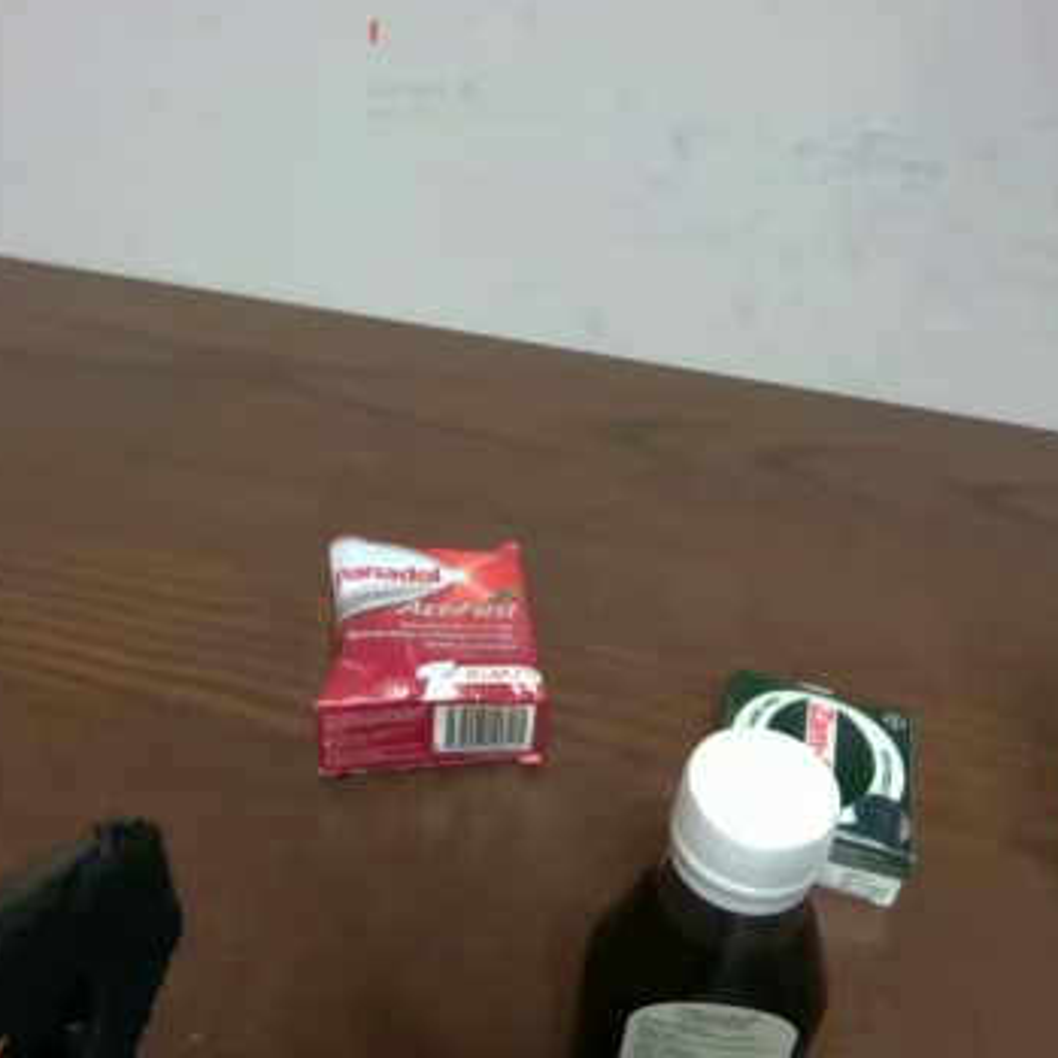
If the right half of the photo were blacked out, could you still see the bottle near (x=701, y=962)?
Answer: No.
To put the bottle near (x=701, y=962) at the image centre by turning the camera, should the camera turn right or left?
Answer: Right.
